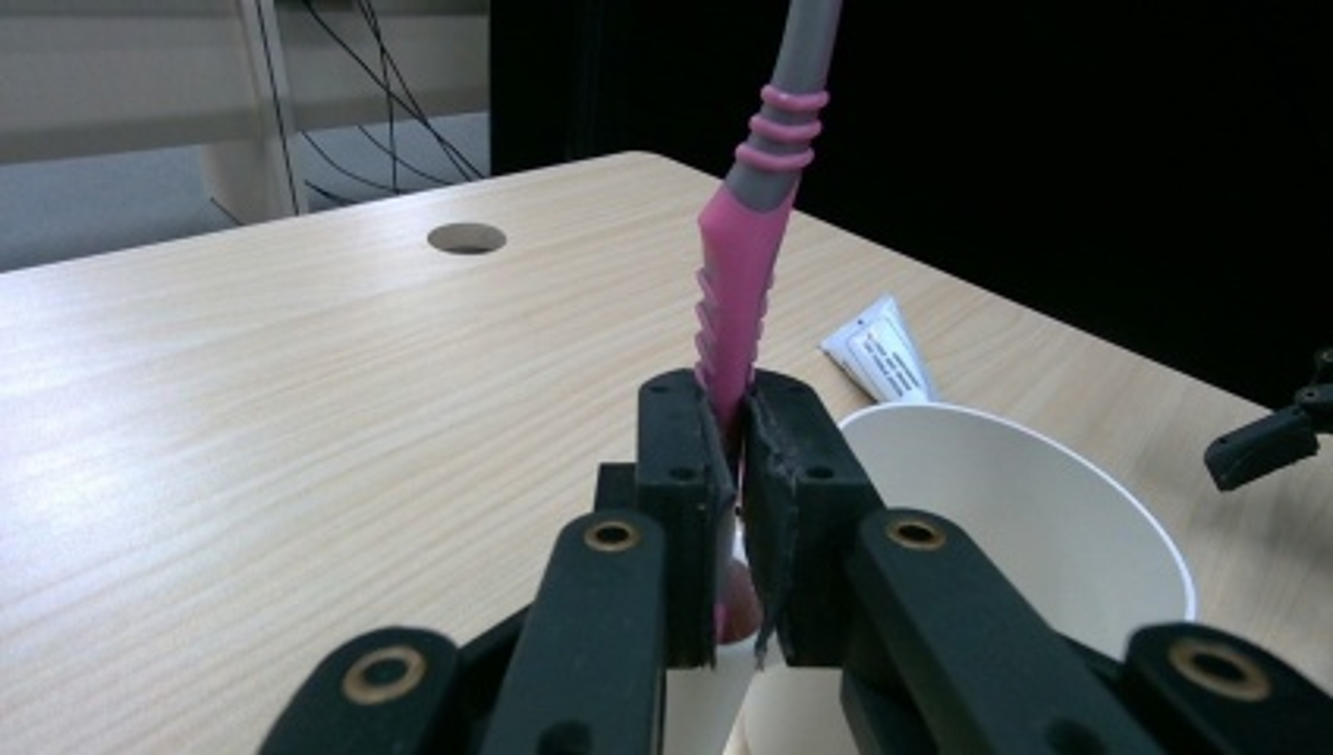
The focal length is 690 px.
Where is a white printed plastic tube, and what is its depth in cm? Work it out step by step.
Location: (872, 347)
Edge pixels: (859, 383), (913, 344)
Span in the image = sqrt((913 - 859)^2 + (383 - 344)^2) = 67 px
Real span ≈ 3.2 cm
Depth = focal length * real span / span in the image = 690 * 3.2 / 67 = 33.0 cm
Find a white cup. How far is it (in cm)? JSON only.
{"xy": [1057, 523], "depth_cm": 16.7}
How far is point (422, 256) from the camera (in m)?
0.411
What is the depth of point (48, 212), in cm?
175.9
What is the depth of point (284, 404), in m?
0.288
